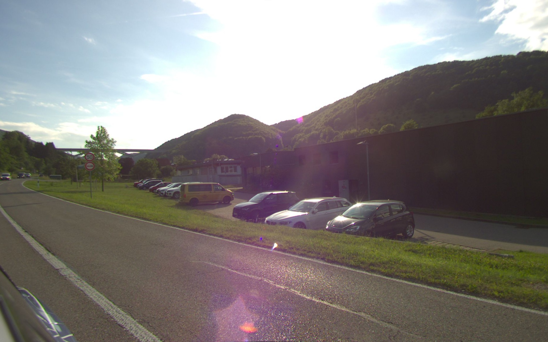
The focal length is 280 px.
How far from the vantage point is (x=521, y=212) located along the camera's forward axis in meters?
15.8

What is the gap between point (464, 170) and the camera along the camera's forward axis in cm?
1809

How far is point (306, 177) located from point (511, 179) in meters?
18.4

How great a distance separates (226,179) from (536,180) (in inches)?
1946

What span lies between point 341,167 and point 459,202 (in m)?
10.5

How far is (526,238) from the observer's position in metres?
10.7

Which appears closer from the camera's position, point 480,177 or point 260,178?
point 480,177

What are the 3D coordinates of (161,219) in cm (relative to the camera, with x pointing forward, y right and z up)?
(961, -365, -162)

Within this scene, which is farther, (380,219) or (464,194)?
(464,194)

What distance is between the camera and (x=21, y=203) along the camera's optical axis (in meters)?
16.5

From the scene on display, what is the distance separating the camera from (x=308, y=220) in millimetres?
12060

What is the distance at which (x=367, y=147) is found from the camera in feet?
70.6

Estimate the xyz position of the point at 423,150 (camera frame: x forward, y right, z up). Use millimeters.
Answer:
(20229, 10949, 1325)

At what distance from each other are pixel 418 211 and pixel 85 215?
59.1 ft

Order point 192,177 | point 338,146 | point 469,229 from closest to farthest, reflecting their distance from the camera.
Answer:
point 469,229, point 338,146, point 192,177

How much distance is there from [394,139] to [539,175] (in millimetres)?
8884

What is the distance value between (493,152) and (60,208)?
23.5 meters

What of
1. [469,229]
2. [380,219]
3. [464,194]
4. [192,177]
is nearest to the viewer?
[380,219]

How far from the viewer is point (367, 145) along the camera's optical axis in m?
21.5

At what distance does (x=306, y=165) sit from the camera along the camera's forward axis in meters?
33.9

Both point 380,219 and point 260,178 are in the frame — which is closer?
point 380,219

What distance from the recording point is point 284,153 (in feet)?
121

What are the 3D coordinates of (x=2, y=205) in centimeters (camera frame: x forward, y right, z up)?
(1484, -1395, -182)
